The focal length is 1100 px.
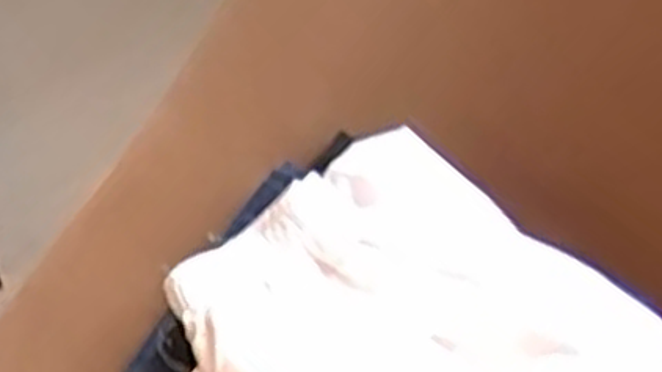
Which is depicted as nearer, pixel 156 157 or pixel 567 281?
pixel 567 281

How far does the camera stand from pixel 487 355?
0.521 m

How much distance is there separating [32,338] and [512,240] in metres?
0.302

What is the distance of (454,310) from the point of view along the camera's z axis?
21.26 inches

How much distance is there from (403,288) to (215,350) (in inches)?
3.91

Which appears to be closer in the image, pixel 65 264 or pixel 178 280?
pixel 178 280

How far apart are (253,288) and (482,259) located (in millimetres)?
118

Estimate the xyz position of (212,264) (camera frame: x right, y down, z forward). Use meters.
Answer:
(-0.060, 0.040, 0.557)

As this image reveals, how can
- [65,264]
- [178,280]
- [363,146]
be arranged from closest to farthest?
[178,280] < [363,146] < [65,264]

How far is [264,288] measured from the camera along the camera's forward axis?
54.7 cm

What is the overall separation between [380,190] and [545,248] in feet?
0.300

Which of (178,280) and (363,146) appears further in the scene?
(363,146)

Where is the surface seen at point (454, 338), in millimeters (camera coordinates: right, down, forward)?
(59, 73, 529)

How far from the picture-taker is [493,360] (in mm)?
519

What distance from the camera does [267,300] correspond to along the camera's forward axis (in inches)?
21.37

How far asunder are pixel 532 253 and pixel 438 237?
51 mm

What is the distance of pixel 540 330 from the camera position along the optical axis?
523mm

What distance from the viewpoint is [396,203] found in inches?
23.25

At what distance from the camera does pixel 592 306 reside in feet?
1.832

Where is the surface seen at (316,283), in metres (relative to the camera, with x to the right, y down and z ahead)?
(-0.007, 0.049, 0.551)

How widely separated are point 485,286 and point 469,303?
0.015m

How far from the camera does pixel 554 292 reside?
55.9 cm

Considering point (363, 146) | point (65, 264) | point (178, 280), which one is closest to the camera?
point (178, 280)
